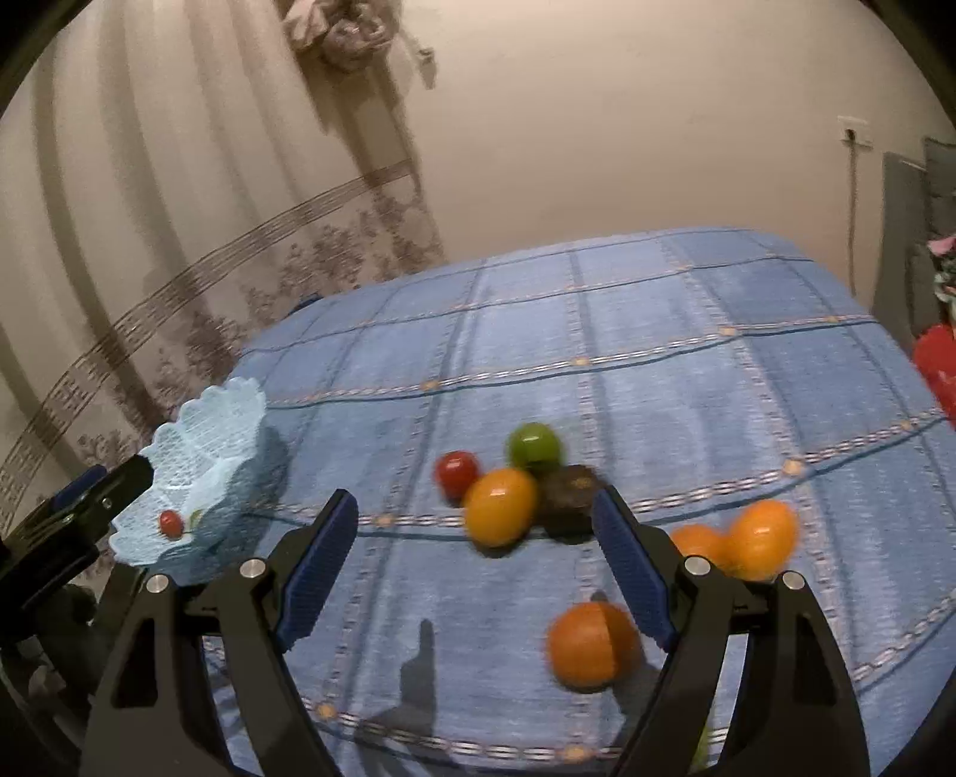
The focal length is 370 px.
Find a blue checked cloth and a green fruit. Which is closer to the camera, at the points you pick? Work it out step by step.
Blue checked cloth: at (708, 368), depth ≈ 22.7 cm
Green fruit: at (532, 443), depth ≈ 20.1 cm
Compare the depths: 20.1 < 22.7
Closer: green fruit
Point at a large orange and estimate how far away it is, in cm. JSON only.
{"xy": [592, 643], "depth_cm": 11.0}
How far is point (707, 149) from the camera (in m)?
0.732
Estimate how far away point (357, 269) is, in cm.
77.8
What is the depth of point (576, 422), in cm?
23.9
